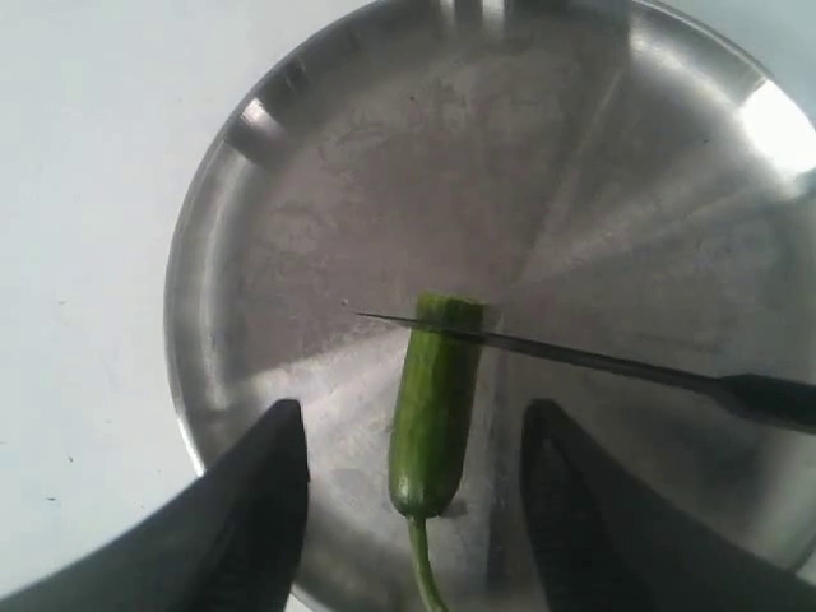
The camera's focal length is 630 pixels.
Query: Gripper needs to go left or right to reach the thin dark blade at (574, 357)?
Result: right
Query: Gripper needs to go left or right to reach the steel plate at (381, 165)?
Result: left
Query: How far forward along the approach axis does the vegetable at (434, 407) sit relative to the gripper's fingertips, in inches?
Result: 2.9 in
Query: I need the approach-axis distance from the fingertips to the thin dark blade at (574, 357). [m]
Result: 0.110 m
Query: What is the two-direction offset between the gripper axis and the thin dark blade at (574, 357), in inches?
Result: 2.4 in right, 1.5 in down
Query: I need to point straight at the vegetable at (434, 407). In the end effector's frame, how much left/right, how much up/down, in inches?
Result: 0.3 in right, 1.5 in down
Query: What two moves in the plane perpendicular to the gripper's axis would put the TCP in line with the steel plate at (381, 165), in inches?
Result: 0.5 in left, 1.0 in up
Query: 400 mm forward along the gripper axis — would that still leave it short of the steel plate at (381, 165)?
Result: no
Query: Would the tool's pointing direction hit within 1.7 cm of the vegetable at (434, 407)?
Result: no
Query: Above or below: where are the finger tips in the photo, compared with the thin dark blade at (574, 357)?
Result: below
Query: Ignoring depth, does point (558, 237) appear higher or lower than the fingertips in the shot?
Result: higher
